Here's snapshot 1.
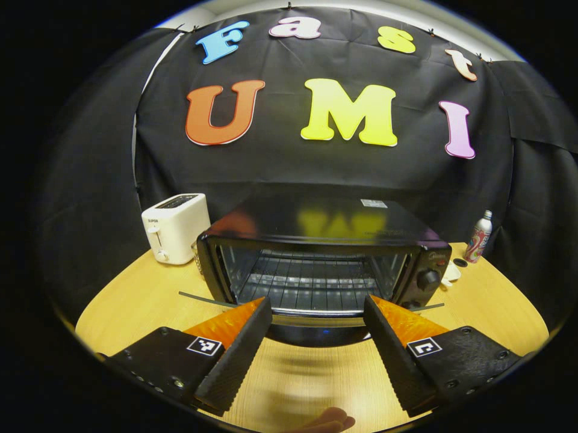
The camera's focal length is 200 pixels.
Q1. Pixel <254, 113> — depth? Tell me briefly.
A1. Looking through the camera, pixel <254, 113> is about 0.559 m away.

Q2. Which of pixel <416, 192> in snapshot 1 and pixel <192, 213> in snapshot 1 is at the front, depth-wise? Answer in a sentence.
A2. Of the two, pixel <416, 192> in snapshot 1 and pixel <192, 213> in snapshot 1, the one nearest the camera is pixel <192, 213> in snapshot 1.

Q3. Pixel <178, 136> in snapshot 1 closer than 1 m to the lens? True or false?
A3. True

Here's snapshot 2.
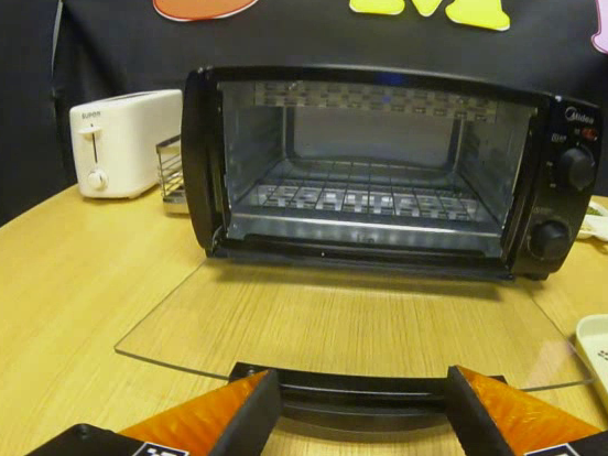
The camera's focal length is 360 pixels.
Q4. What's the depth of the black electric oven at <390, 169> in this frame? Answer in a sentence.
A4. As far as I can tell, the black electric oven at <390, 169> is 0.455 m from the camera.

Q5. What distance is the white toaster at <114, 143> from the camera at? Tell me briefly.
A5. The depth of the white toaster at <114, 143> is 0.410 m.

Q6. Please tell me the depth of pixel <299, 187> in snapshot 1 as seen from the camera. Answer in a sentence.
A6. The estimated depth of pixel <299, 187> in snapshot 1 from the camera is 0.624 m.

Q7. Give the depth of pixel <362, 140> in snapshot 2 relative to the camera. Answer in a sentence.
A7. Measured from the camera, pixel <362, 140> in snapshot 2 is 0.471 m away.

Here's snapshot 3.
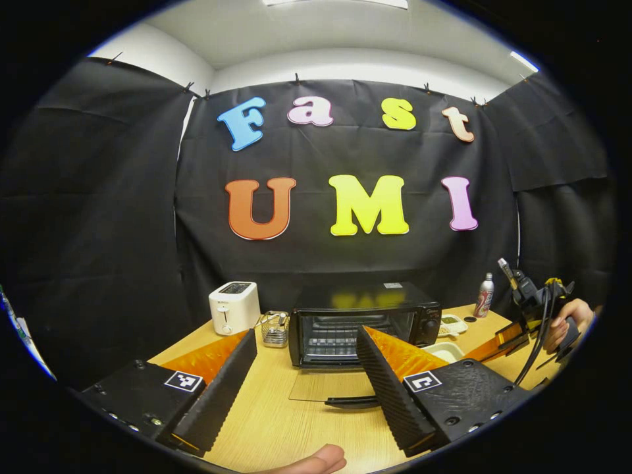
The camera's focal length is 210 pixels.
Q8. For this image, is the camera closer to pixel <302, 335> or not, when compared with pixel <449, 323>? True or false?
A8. True

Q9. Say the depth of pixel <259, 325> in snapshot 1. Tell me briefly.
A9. Pixel <259, 325> in snapshot 1 is at a depth of 0.114 m.

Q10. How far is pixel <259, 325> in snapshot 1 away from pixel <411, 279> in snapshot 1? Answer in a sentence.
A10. Taking depth into account, pixel <259, 325> in snapshot 1 and pixel <411, 279> in snapshot 1 are 0.194 m apart.

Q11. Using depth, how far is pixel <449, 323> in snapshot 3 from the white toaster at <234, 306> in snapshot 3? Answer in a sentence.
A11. A straight line from pixel <449, 323> in snapshot 3 to the white toaster at <234, 306> in snapshot 3 would be 0.675 m long.

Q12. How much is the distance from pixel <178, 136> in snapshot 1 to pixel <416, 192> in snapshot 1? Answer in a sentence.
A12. Measured point to point, pixel <178, 136> in snapshot 1 and pixel <416, 192> in snapshot 1 are 0.908 m apart.

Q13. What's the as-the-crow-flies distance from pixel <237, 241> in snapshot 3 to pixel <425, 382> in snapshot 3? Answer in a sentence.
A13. The 3D distance between pixel <237, 241> in snapshot 3 and pixel <425, 382> in snapshot 3 comes to 0.866 m.

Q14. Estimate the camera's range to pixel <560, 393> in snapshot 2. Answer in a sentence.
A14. From the lens, pixel <560, 393> in snapshot 2 is about 0.159 m away.

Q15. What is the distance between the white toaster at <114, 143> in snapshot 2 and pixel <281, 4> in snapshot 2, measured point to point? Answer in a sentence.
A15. distance from the white toaster at <114, 143> in snapshot 2 to pixel <281, 4> in snapshot 2 is roughly 0.443 m

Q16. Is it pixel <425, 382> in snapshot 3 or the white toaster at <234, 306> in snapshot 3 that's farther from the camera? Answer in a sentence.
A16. Of pixel <425, 382> in snapshot 3 and the white toaster at <234, 306> in snapshot 3, the more remote from the camera is the white toaster at <234, 306> in snapshot 3.

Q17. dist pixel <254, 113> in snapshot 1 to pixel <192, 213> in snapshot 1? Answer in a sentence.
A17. The estimated distance from pixel <192, 213> in snapshot 1 to pixel <254, 113> in snapshot 1 is 0.413 m.

